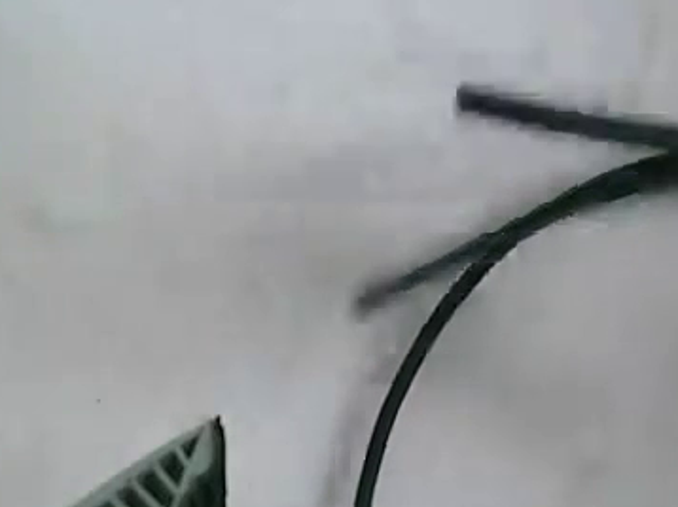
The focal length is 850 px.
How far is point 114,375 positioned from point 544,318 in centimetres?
8.2

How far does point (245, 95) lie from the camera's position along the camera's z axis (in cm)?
16.4

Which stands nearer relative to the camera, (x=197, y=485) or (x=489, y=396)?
(x=197, y=485)

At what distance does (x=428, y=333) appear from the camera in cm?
15.8

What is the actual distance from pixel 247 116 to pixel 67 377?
61 mm

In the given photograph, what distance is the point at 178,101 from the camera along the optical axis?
0.538 feet

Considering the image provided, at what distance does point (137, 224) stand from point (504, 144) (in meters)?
0.071

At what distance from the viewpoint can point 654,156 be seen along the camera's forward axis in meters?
0.162

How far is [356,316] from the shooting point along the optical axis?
0.532 feet

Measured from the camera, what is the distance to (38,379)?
160mm

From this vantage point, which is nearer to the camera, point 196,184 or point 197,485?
point 197,485

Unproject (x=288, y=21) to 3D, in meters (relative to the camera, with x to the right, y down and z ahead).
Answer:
(-0.010, -0.044, 0.165)

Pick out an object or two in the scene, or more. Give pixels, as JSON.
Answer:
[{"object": "loose black cable", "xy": [421, 343]}]

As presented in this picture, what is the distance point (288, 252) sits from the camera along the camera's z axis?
16.2 cm

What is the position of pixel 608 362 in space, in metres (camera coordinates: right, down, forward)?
(0.050, 0.020, 0.163)

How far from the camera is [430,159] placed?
164 millimetres

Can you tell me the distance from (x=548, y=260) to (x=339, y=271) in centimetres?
3.9
